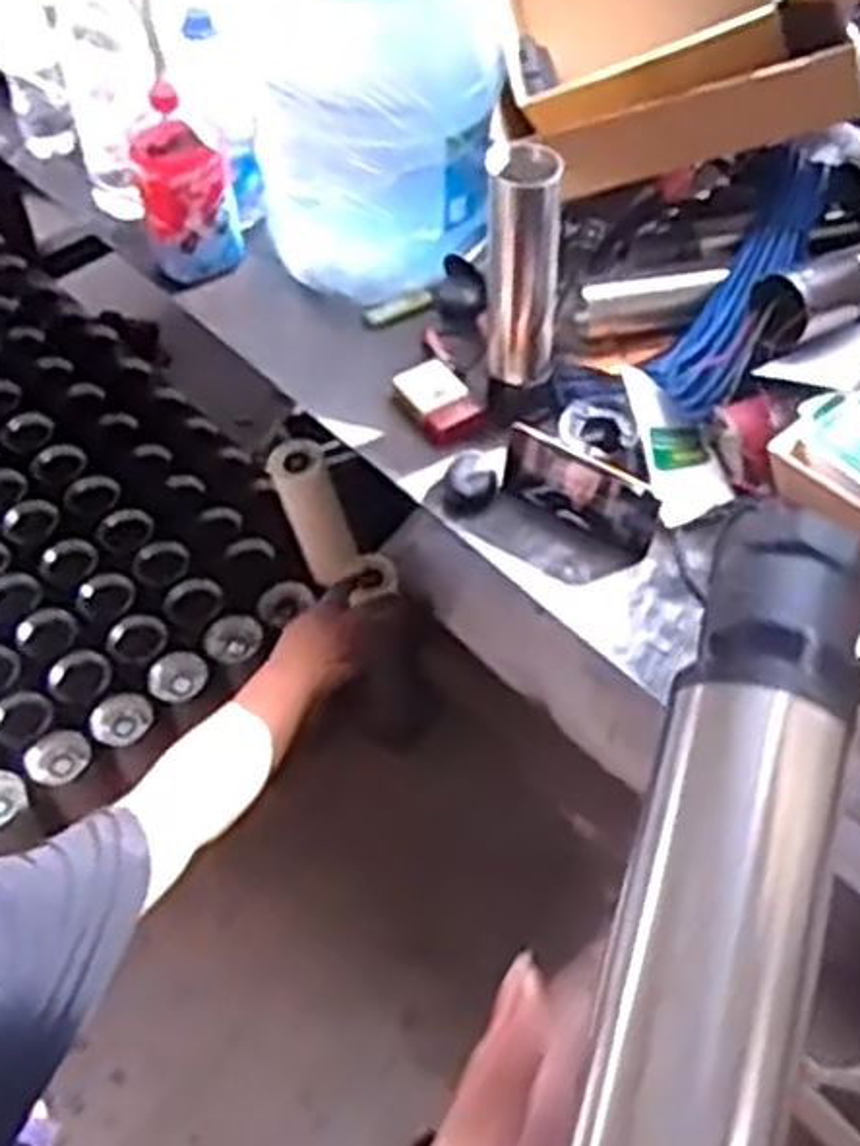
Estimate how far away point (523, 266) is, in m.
1.19
